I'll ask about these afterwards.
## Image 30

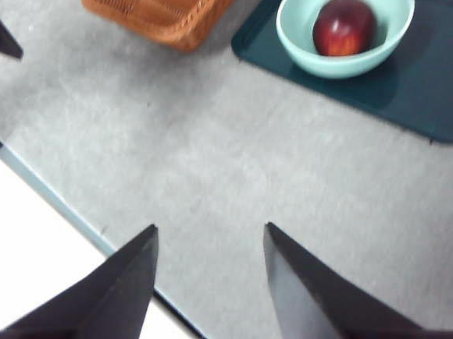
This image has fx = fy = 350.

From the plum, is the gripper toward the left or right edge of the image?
left
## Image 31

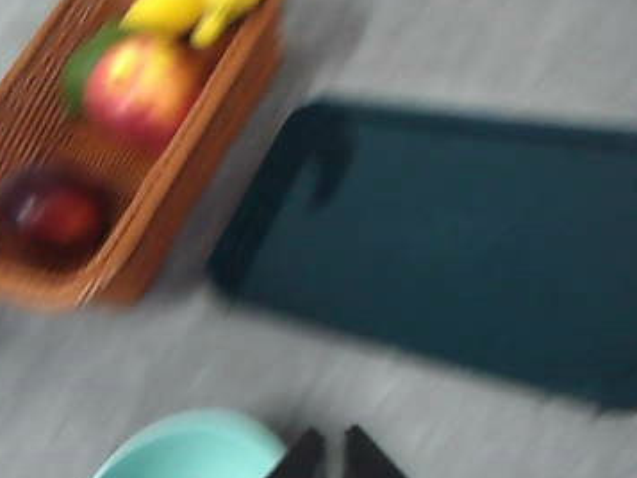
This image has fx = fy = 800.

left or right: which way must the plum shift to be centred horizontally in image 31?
right
